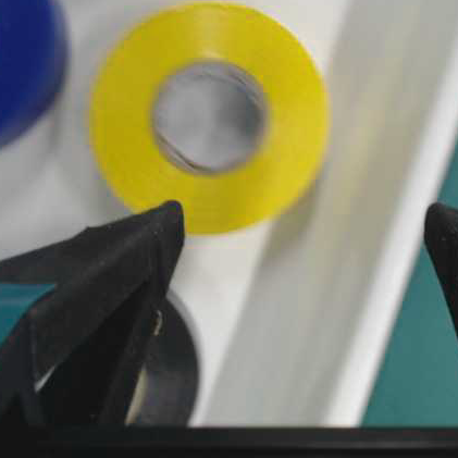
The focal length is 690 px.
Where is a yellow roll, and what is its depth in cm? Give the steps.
Pixel: (183, 36)
Endpoints: (90, 118), (329, 118)
Apparent size = 329 - 90 = 239 px
Real size: about 7.2 cm
Distance = focal length * real size / apparent size = 690 * 7.2 / 239 = 20.8 cm
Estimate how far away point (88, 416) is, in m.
0.124
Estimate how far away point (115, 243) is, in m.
0.130
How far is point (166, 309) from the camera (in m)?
0.210
